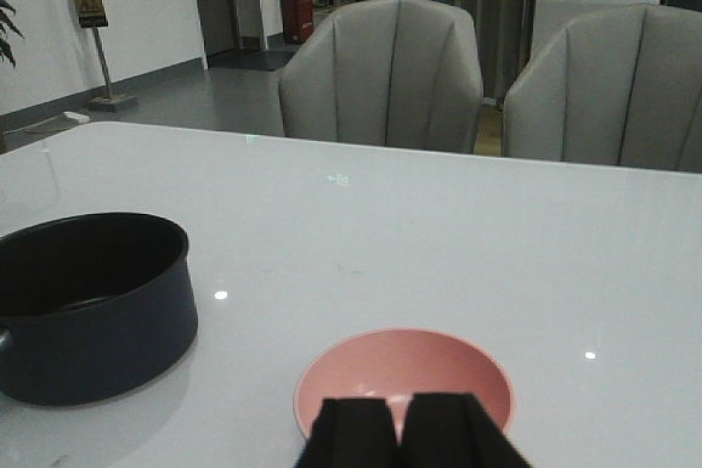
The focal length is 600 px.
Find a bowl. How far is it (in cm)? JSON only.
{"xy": [395, 364], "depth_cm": 42.3}
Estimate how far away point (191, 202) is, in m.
0.782
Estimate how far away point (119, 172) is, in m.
0.881
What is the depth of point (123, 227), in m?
0.539
